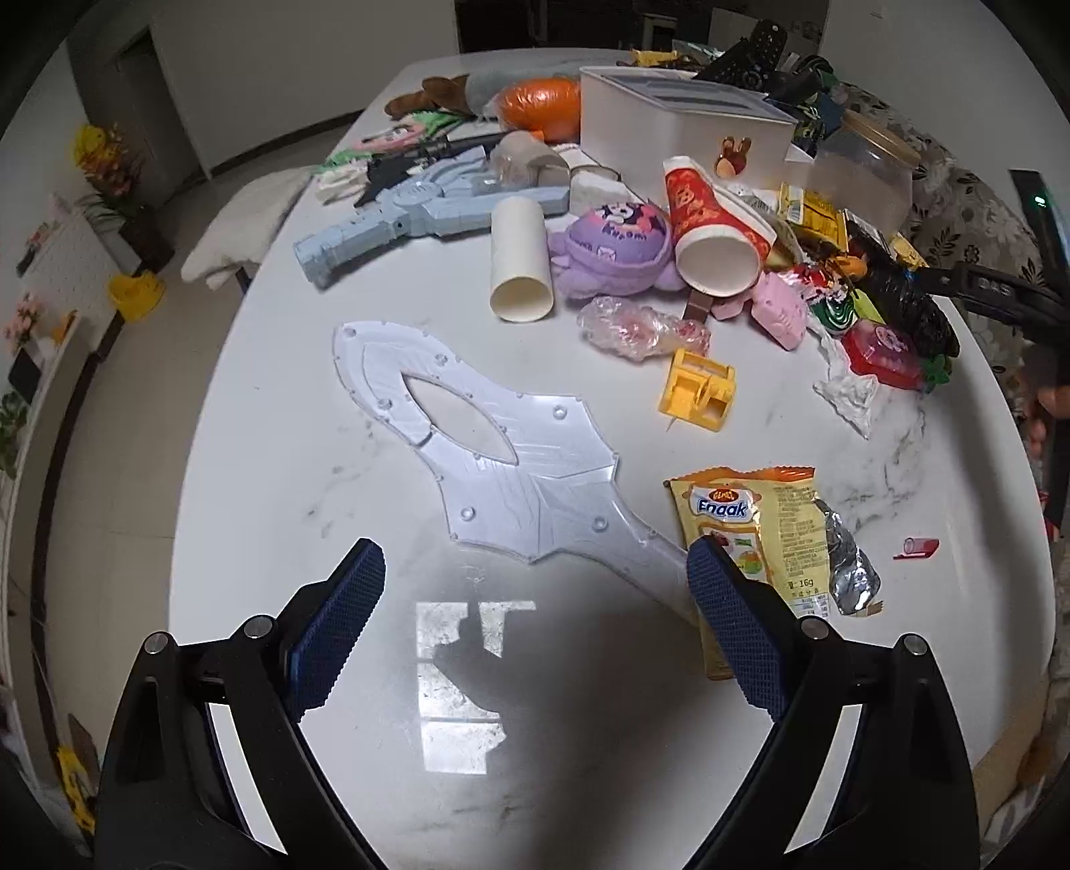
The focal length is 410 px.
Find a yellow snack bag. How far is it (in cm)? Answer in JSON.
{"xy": [763, 514], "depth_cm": 18.6}
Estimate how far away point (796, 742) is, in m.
0.04
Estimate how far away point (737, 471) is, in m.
0.21
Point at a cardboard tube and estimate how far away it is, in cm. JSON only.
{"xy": [521, 288], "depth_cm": 23.4}
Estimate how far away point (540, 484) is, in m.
0.20
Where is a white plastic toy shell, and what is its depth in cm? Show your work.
Position in the image: (559, 500)
Edge pixels: (485, 546), (550, 395)
Size in the image = √((550 − 485)² + (546 − 395)²) = 164 px
True size ≈ 8.6 cm
Distance from the camera = focal length × true size ÷ size in the image = 410 × 8.6 ÷ 164 = 21.5 cm
